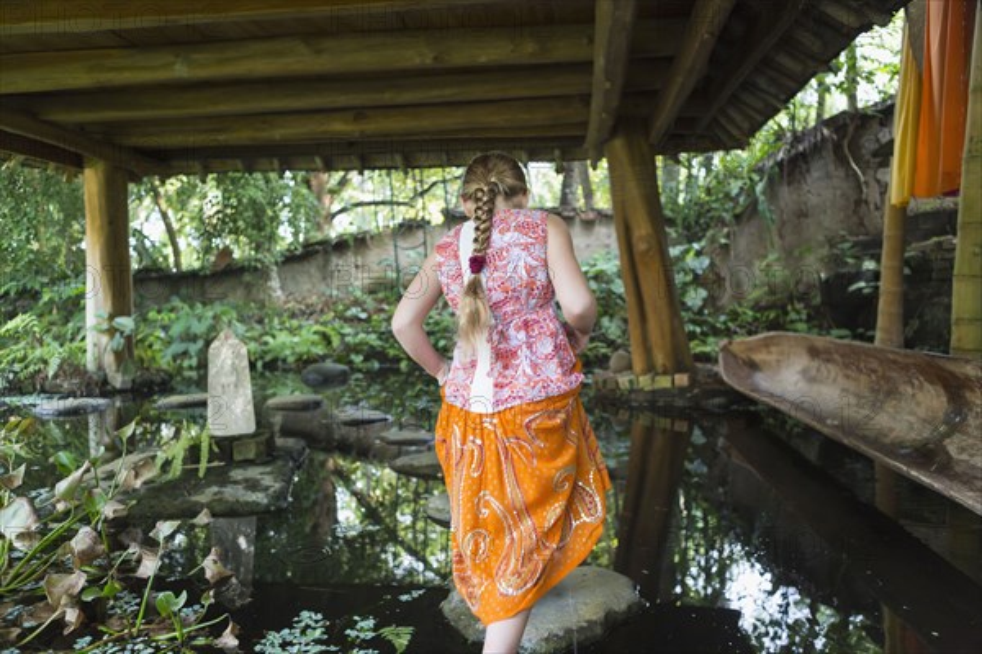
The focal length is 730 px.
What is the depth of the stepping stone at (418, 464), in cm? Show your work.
Opposite edges: (390, 468), (439, 462)
True size ≈ 31.6 cm
Size in pixels = √((439 - 390)² + (468 - 462)²) = 49 px
Depth = focal length · true size / size in pixels = 730 · 31.6 / 49 = 470.8 cm
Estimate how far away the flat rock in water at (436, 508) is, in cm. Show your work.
Opposite edges: (442, 492), (442, 527)
True size ≈ 17.8 cm
Size in pixels = 527 - 492 = 35 px
Depth = focal length · true size / size in pixels = 730 · 17.8 / 35 = 371.3 cm
